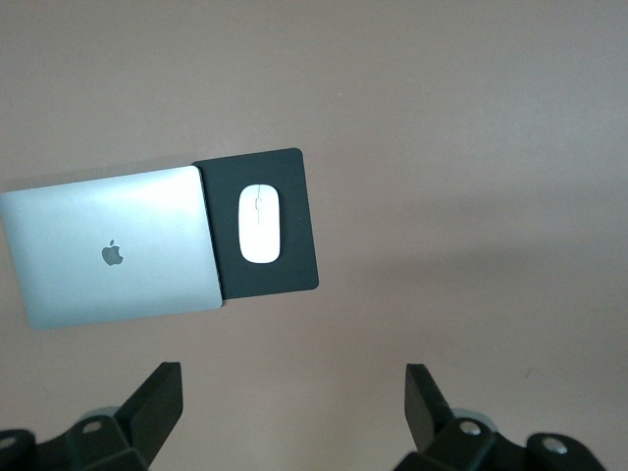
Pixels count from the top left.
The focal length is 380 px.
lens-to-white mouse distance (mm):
537
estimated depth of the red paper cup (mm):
No red paper cup in view.
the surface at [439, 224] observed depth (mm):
553
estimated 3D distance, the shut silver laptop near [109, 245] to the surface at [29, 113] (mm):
218
